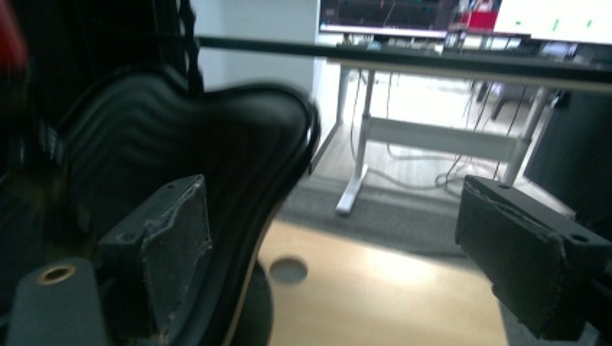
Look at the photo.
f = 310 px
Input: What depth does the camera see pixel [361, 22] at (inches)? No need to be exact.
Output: 57
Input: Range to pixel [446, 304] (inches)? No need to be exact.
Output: 15
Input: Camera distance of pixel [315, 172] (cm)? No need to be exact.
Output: 190
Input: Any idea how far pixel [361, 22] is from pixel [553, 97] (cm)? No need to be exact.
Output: 97
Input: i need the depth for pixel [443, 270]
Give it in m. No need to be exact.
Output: 0.42
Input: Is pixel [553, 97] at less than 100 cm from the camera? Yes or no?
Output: no
